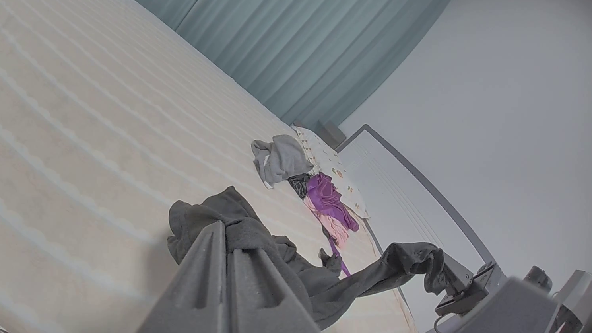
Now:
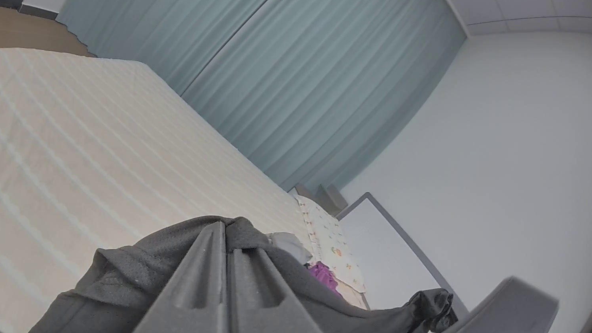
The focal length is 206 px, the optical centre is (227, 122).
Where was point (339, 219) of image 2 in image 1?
[338, 151]
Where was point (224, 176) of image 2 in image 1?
[220, 92]
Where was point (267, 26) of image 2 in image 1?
out of view
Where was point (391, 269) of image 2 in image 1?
[393, 194]
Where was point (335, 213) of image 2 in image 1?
[334, 146]
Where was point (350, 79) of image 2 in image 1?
[345, 11]
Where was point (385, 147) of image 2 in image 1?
[383, 83]
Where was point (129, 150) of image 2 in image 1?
[122, 50]
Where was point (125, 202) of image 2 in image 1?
[117, 84]
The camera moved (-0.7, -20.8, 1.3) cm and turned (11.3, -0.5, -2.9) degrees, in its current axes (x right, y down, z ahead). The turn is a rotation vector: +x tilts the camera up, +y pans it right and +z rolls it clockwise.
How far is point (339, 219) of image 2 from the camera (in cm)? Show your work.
Same point in image 1: (338, 151)
Lens distortion: too large to triangulate
Depth by eye ≈ 148.5 cm
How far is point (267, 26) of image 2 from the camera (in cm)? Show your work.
Same point in image 1: out of view, so can't triangulate
Depth by eye ≈ 153.1 cm
